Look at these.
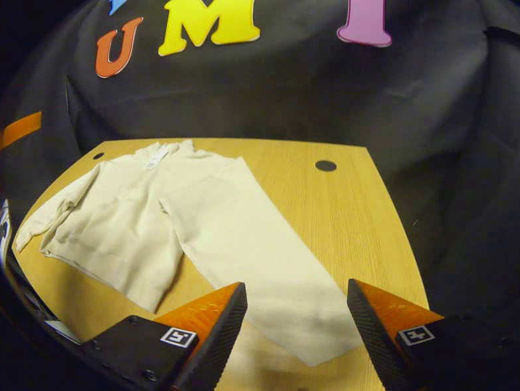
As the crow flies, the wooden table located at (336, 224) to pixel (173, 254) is 27.6 cm.
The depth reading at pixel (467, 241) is 36.3 cm.
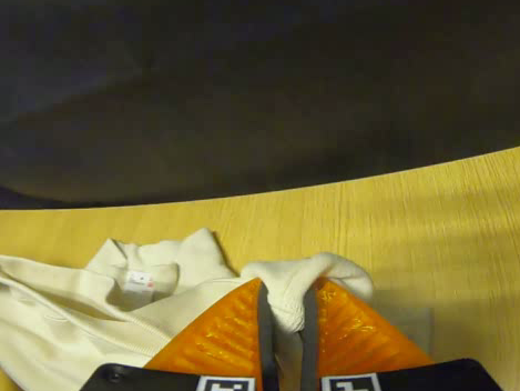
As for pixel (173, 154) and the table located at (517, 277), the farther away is pixel (173, 154).
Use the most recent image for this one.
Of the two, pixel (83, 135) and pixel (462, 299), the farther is pixel (83, 135).
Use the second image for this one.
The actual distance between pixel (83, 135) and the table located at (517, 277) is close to 42.3 cm.
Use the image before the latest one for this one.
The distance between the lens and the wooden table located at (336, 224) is 34.6 cm.
